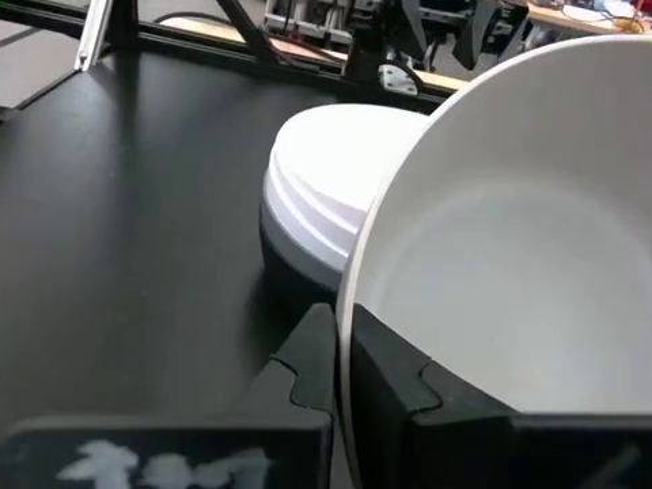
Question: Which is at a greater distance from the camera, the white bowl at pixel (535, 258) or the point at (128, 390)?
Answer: point at (128, 390)

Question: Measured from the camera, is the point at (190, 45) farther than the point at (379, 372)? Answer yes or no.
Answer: yes

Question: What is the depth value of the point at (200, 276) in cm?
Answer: 33.2

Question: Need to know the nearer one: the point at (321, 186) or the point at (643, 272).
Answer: point at (643, 272)

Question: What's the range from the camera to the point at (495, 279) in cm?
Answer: 15.0

